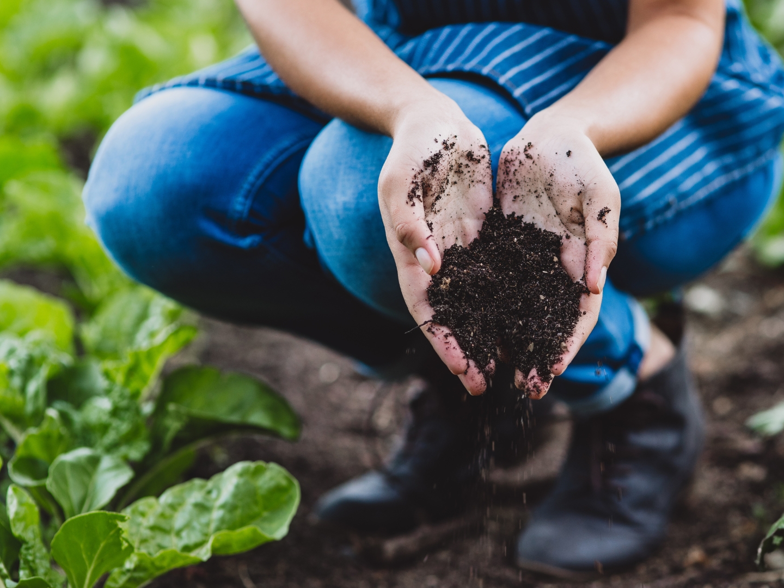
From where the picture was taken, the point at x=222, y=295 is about 89.3 cm away.
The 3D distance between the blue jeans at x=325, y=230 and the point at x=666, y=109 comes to 25.6 cm.
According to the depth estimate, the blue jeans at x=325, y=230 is 81.2 cm from the camera.
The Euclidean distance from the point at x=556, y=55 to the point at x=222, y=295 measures 31.8 cm.
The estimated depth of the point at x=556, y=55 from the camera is 85.3 cm.
